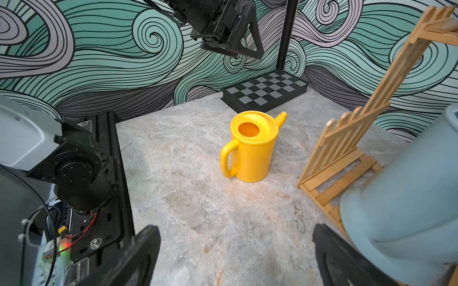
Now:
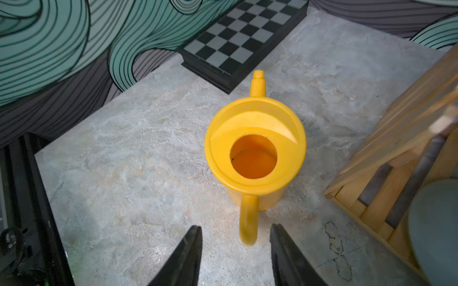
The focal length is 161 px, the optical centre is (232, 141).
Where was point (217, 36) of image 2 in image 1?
[247, 88]
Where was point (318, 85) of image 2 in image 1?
[305, 130]
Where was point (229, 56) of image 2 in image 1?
[253, 100]
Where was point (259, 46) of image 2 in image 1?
[272, 99]
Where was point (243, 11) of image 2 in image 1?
[266, 79]
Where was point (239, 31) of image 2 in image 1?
[261, 89]
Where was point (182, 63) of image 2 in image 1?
[221, 98]
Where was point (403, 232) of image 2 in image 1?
[340, 211]
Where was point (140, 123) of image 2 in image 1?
[187, 123]
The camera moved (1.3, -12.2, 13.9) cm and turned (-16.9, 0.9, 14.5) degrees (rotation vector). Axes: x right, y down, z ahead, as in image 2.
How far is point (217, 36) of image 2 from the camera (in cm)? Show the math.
Match in image 1: (247, 88)
Lens distortion: small, but non-square pixels can throw off triangulation
Depth ~ 35.6 cm
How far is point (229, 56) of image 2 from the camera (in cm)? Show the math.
Match in image 1: (253, 100)
Lens distortion: small, but non-square pixels can throw off triangulation
Depth ~ 32.8 cm
